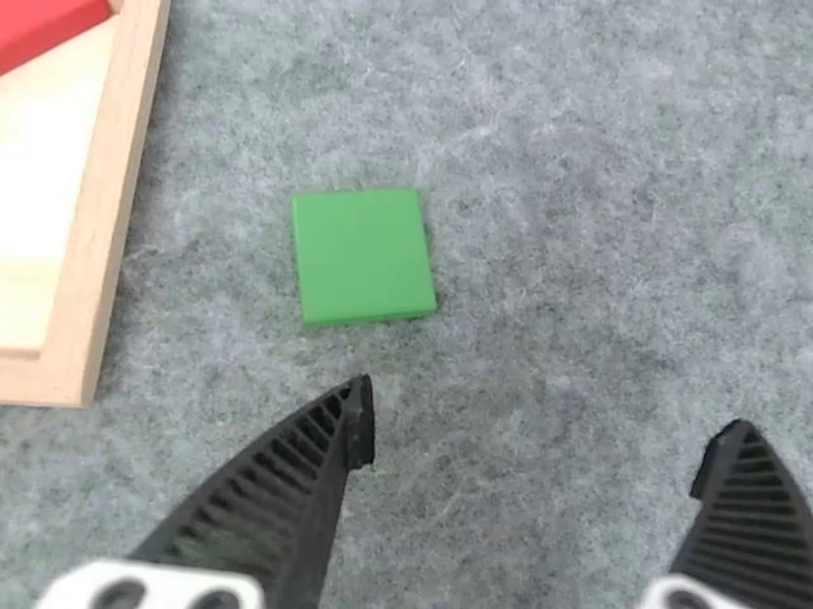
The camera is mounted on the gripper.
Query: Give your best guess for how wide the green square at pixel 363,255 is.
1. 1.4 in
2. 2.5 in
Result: 1
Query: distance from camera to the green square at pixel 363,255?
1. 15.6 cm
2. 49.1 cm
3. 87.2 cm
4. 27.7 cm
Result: 1
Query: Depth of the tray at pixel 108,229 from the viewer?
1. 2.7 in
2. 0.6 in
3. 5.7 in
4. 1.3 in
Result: 3
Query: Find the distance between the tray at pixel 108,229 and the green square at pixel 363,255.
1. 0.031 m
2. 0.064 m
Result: 2
